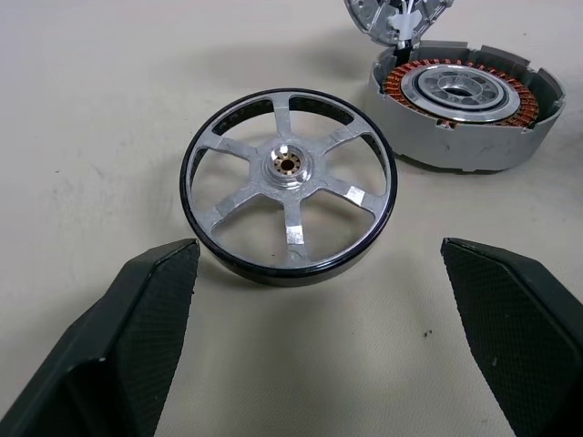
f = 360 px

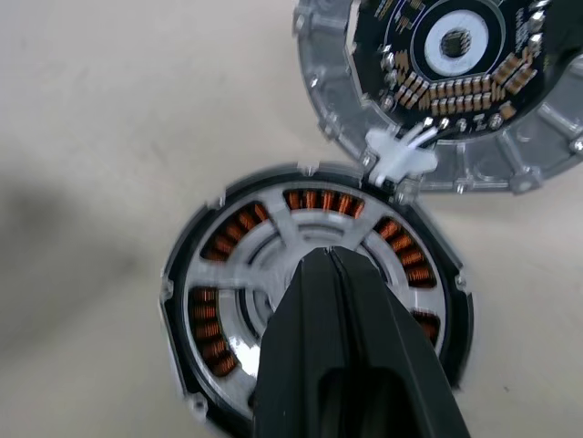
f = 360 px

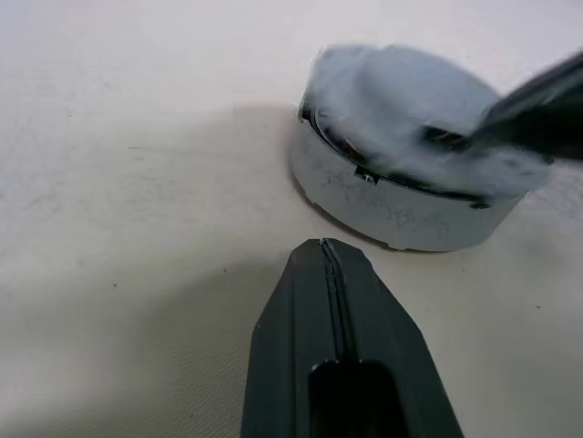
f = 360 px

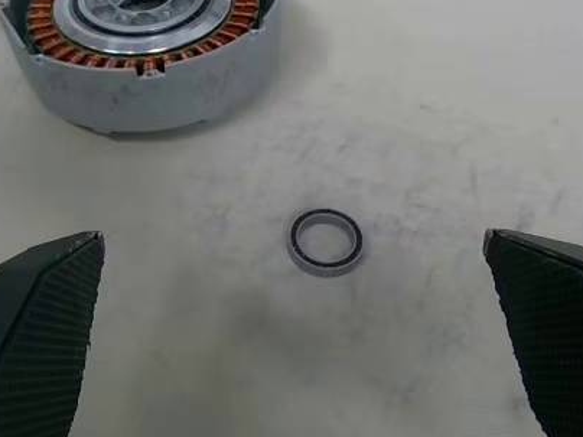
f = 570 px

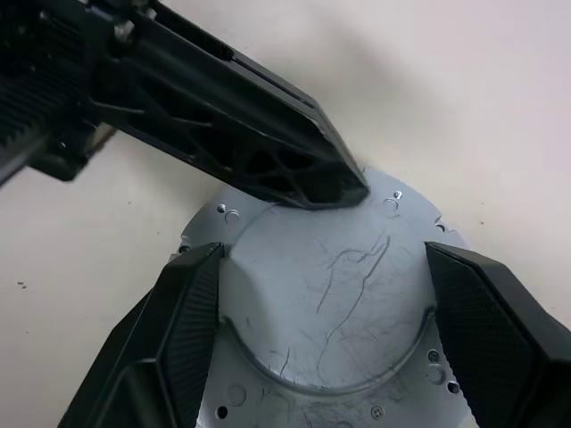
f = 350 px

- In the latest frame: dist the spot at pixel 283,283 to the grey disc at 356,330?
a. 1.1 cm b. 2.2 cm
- b
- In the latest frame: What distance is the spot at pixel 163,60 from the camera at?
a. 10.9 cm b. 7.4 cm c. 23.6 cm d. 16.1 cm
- b
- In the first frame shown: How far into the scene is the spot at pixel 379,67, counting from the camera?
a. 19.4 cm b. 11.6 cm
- a
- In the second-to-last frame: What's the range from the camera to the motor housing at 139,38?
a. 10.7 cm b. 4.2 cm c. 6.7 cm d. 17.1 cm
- d
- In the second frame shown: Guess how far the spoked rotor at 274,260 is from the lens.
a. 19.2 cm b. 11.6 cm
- b
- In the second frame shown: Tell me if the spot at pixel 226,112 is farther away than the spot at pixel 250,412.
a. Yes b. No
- a
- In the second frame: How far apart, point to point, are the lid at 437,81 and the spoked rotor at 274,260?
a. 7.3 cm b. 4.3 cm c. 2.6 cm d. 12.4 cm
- a
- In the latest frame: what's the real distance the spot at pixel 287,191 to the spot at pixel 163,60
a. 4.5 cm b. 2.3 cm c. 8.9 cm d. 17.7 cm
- a
